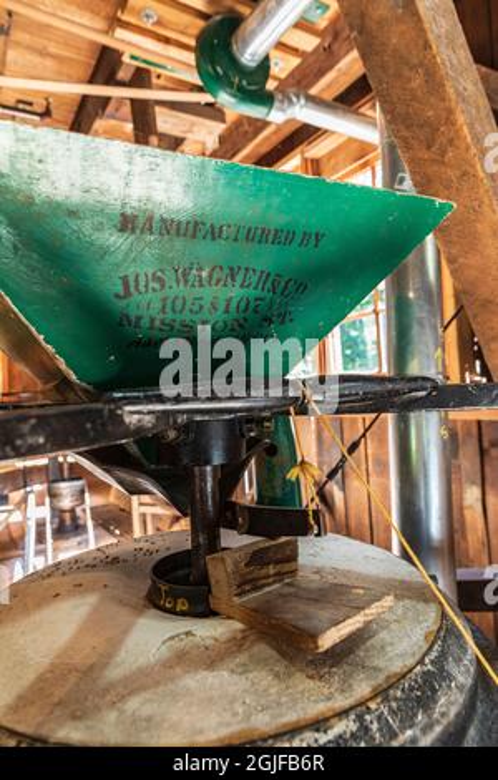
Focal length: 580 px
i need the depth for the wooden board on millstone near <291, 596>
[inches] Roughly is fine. 46
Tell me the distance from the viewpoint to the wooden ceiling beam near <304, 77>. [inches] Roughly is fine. 112
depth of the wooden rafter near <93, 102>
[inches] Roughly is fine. 125
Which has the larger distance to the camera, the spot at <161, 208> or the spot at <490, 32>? spot at <490, 32>
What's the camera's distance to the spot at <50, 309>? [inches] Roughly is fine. 44
